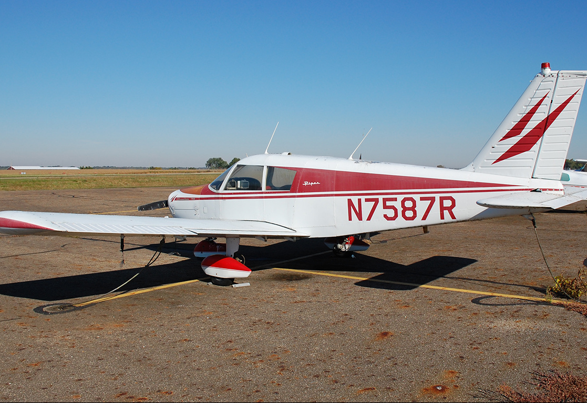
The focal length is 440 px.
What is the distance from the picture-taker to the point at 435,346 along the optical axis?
5.21 m

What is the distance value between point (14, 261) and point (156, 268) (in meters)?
3.50

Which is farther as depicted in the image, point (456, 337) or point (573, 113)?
point (573, 113)

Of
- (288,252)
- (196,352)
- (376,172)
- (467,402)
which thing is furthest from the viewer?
(288,252)

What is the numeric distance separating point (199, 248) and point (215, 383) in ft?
19.0

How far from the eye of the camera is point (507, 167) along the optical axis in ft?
24.4

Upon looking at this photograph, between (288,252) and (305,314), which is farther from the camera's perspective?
(288,252)

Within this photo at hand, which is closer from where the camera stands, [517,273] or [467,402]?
[467,402]

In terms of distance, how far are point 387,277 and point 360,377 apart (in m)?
4.51

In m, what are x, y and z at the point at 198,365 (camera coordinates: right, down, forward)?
(-1.04, 1.79, 4.78)

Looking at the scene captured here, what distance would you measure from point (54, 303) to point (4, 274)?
2.83 metres

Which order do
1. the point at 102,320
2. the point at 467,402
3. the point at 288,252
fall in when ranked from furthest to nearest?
the point at 288,252 → the point at 102,320 → the point at 467,402

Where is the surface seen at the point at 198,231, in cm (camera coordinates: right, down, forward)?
(-168, 53, 770)

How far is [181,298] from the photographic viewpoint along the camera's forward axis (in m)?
7.43

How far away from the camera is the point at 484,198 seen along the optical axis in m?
7.40

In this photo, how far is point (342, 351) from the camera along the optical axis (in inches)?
202

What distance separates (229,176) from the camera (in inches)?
374

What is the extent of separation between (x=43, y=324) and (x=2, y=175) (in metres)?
75.2

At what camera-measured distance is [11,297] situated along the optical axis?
24.2 feet

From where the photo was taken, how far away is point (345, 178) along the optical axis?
8.46 m

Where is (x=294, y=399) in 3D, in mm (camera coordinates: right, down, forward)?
(10, 1818, 4016)

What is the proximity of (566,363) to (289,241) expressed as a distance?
973 cm

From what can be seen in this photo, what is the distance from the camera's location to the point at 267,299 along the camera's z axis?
290 inches
